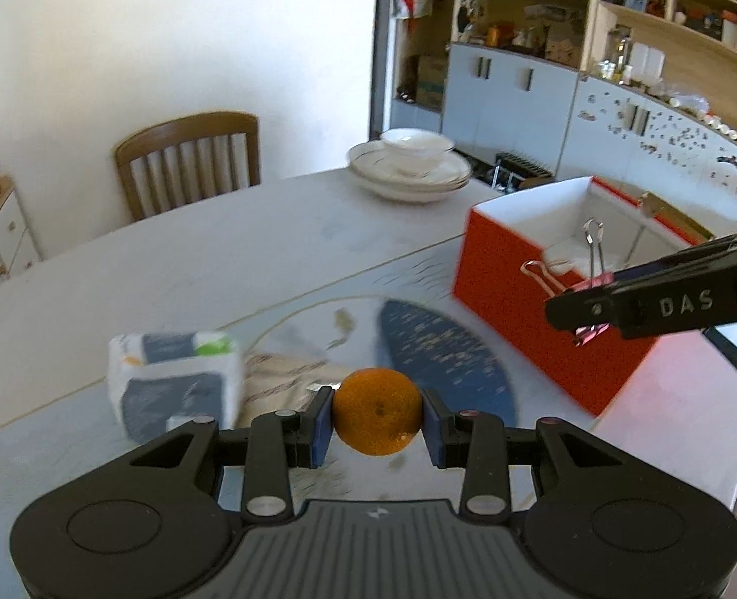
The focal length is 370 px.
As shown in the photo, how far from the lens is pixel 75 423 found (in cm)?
24.5

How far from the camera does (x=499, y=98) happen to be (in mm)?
1997

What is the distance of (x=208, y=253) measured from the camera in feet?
1.446

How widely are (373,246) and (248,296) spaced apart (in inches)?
6.67

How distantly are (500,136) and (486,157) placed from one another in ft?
0.634

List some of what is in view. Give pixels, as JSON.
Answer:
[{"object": "clip", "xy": [601, 279]}]

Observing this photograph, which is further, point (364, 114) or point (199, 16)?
point (364, 114)

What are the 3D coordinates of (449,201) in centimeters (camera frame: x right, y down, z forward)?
(13.0, -15.9, 57.8)

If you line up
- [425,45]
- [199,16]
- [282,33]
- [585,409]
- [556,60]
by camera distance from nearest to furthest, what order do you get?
[585,409]
[199,16]
[282,33]
[556,60]
[425,45]

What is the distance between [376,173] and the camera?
53.4cm

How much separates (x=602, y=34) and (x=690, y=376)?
2126 millimetres

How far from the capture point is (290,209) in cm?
53.2

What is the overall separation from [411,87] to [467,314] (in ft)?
9.334

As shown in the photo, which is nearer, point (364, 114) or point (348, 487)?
point (348, 487)

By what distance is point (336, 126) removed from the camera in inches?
49.48

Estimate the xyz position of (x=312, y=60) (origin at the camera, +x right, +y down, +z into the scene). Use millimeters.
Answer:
(-190, -783, 1034)

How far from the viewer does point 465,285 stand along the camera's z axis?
37.4cm

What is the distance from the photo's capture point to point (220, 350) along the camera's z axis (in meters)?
0.243
